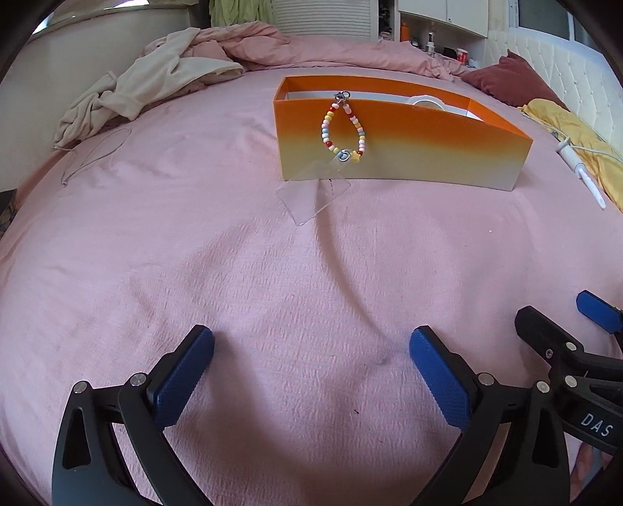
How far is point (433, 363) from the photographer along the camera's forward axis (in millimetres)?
75

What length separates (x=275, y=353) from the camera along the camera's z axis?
0.10m

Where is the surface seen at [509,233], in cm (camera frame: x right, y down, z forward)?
(15.1, -2.0, 13.3)

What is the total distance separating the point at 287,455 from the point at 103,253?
185 mm

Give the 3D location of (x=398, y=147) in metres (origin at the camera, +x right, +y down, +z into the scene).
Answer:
(0.064, -0.081, 0.148)

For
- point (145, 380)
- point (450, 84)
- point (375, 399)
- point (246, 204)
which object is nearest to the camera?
point (145, 380)

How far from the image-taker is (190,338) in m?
0.09

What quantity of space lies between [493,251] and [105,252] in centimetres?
28.1

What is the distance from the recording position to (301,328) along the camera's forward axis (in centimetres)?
10.3

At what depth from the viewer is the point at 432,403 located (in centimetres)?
7.7

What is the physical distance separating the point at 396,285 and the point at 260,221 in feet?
0.29

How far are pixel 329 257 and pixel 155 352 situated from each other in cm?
10.4

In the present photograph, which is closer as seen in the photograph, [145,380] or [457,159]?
[145,380]

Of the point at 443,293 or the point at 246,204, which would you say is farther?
the point at 246,204

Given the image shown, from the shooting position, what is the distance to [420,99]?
0.471 ft

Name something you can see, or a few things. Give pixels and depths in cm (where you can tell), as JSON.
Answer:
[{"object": "colourful beaded strap", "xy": [345, 129], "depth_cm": 14.0}, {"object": "clear plastic sheet", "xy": [312, 195]}, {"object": "beige garment", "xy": [148, 93], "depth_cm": 45.9}, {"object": "orange open box", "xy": [401, 144], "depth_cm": 14.7}]

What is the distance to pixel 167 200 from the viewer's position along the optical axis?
16.8 centimetres

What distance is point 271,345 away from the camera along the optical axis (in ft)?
0.32
